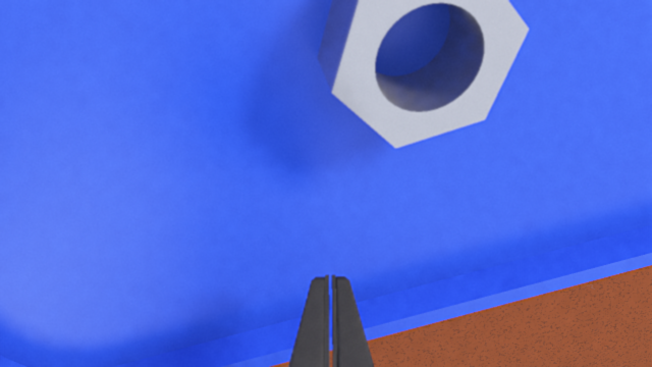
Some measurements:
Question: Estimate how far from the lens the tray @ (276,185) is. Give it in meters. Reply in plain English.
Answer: Estimated at 0.14 m.

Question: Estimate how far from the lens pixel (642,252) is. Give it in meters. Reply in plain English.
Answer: Estimated at 0.18 m.

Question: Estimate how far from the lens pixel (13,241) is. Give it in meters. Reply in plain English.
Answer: Estimated at 0.14 m.

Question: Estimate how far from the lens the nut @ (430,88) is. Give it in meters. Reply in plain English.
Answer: Estimated at 0.12 m.

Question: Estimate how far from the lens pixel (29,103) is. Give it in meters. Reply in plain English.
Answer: Estimated at 0.12 m.

